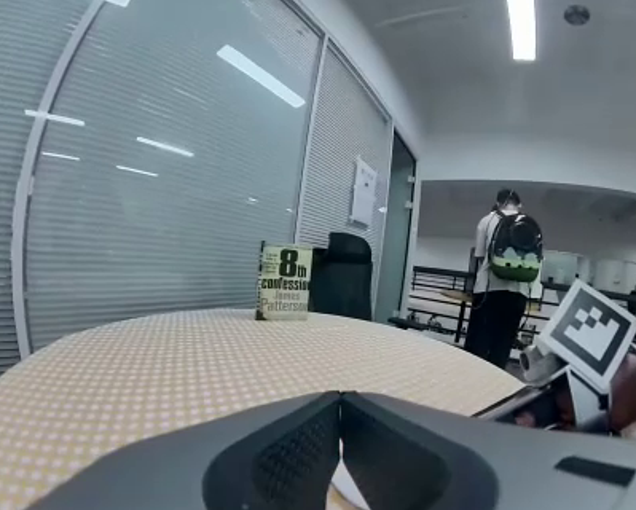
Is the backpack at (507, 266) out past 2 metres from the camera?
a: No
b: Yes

a

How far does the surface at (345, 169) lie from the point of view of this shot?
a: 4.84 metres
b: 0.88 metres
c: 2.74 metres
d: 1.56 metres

d

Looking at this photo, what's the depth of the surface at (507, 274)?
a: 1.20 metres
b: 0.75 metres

a

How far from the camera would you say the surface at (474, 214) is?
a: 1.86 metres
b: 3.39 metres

b

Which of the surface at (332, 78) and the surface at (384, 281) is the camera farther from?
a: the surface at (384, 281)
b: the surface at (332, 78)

a

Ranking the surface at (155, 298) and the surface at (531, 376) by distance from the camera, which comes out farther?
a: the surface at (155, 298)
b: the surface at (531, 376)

a

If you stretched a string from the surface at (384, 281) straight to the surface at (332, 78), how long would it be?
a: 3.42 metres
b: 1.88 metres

b

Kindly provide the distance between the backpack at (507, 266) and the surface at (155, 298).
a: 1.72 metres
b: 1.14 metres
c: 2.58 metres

a

